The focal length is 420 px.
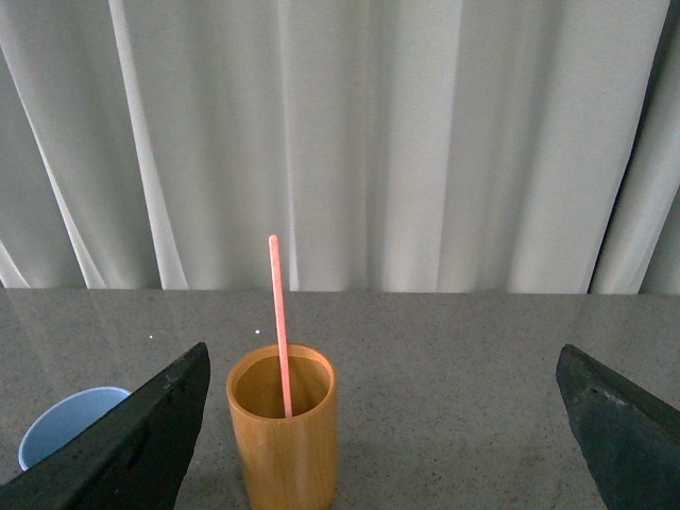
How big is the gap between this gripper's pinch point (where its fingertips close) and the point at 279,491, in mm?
261

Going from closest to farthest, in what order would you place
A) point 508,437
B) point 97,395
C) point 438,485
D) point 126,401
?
point 126,401 < point 97,395 < point 438,485 < point 508,437

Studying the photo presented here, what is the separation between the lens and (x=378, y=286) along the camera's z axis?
0.651 meters

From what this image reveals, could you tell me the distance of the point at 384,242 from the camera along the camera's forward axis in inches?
23.98

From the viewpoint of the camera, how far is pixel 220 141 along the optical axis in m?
0.551

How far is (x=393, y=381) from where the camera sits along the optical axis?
1.570 feet

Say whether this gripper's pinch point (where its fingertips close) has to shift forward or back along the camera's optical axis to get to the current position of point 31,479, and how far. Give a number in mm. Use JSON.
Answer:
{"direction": "back", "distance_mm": 40}

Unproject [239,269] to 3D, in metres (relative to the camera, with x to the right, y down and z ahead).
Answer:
(-0.157, 0.013, 0.658)

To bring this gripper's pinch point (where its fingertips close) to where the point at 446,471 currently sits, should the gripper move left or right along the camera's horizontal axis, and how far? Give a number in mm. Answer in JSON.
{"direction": "right", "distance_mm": 89}

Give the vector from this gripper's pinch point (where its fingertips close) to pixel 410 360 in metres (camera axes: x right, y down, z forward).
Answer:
(0.076, 0.098, 0.409)

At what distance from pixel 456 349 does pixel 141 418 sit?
49.4cm

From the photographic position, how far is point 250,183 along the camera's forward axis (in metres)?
0.589

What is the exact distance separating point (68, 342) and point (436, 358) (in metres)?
0.474

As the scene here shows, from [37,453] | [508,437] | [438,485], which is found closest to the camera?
[37,453]

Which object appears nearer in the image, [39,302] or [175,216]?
[175,216]

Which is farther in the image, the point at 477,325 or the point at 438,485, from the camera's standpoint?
the point at 477,325

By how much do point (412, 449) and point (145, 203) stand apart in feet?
1.647

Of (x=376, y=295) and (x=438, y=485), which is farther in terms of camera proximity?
(x=376, y=295)

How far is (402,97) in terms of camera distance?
19.70 inches

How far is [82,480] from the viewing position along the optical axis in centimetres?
6.0

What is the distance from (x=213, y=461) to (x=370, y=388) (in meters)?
0.177

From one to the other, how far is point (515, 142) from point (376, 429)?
38.4 centimetres

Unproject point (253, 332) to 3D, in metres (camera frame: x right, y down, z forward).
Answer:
(-0.116, 0.095, 0.561)

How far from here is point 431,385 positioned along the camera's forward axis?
1.557 feet

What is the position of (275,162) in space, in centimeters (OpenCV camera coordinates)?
(-8.7, -13.2, 56.5)

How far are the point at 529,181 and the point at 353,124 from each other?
244 mm

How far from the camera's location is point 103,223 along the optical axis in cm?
60.0
